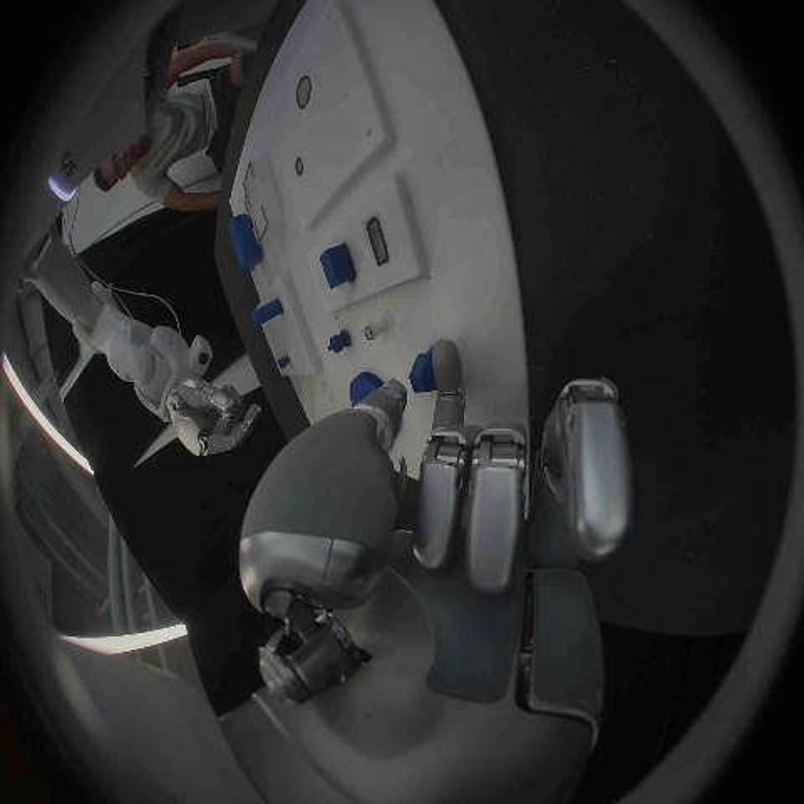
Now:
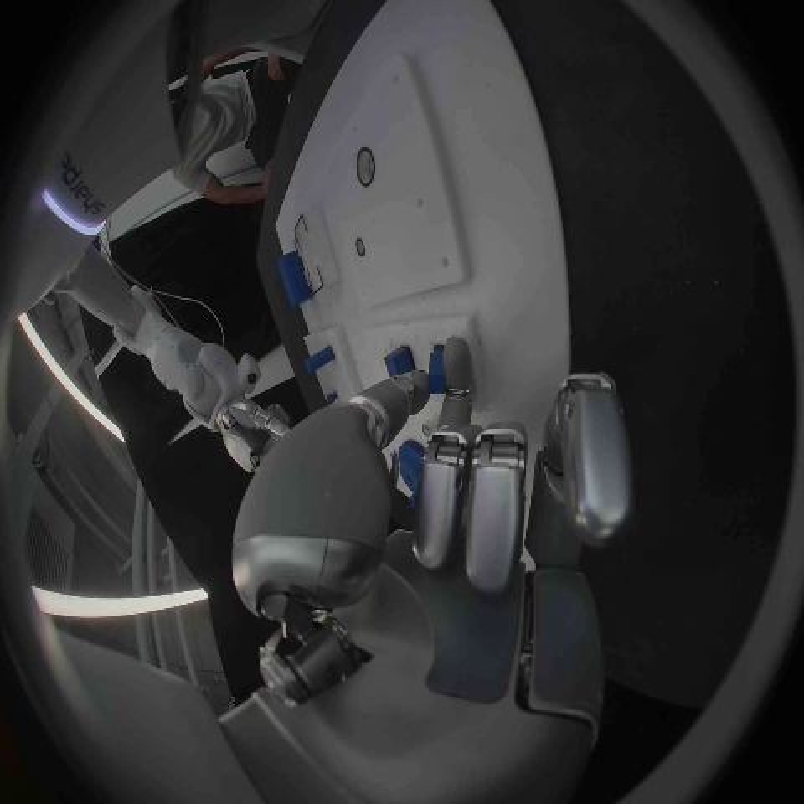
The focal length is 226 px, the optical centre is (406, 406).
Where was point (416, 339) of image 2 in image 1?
[350, 229]
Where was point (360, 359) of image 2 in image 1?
[307, 300]
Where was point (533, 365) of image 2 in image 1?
[464, 194]
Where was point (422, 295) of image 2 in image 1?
[354, 184]
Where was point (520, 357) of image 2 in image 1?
[449, 193]
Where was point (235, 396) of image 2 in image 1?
[184, 375]
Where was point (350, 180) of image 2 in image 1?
[291, 110]
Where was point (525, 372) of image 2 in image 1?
[457, 206]
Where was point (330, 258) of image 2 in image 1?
[275, 200]
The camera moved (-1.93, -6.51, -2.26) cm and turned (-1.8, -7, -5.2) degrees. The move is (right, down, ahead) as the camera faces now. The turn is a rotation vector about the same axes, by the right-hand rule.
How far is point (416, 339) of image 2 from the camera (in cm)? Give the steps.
Match in image 1: (350, 229)
Lens distortion: too large to triangulate
Depth by eye: about 15.4 cm
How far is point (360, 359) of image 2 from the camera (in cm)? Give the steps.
Match in image 1: (307, 300)
Lens distortion: too large to triangulate
Depth by eye: about 25.3 cm
